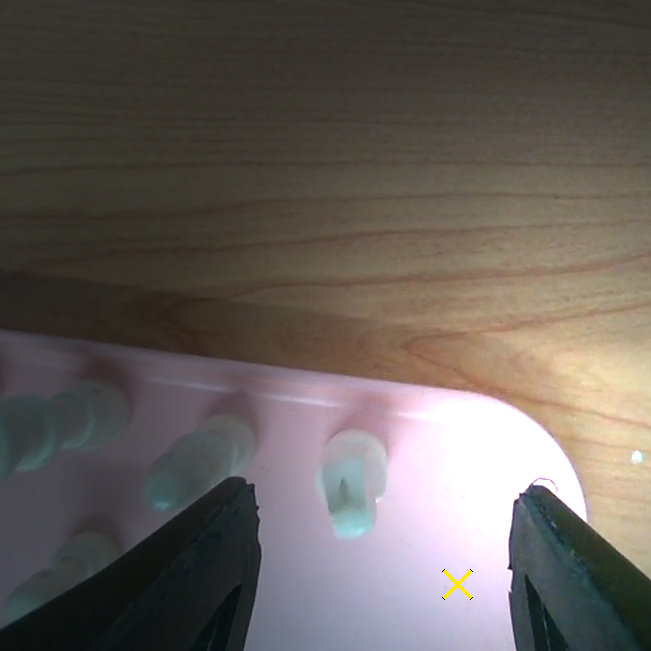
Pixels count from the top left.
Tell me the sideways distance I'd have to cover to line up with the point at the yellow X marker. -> 18mm to the right
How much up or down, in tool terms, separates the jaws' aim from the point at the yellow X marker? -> 52mm down
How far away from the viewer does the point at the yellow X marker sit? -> Approx. 141mm
